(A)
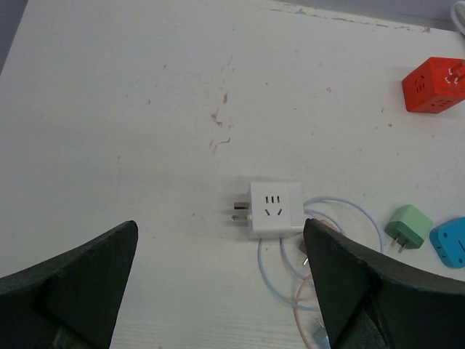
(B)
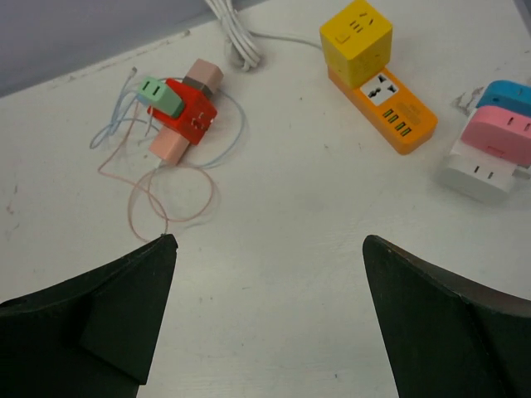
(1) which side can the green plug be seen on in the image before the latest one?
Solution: Right
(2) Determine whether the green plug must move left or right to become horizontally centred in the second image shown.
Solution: Right
